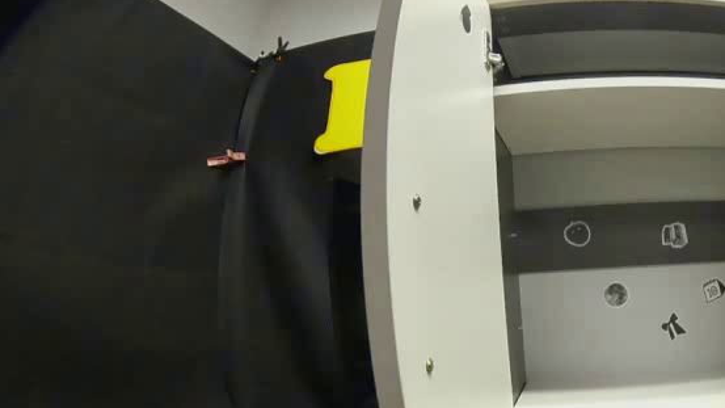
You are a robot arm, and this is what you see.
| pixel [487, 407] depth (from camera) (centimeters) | 29 |
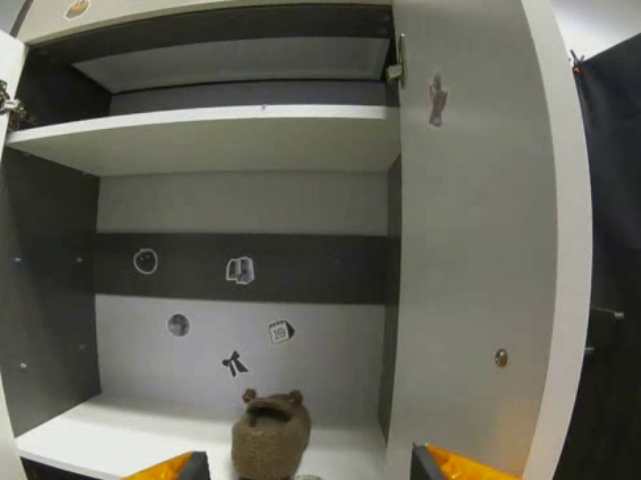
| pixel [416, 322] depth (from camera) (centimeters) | 32 |
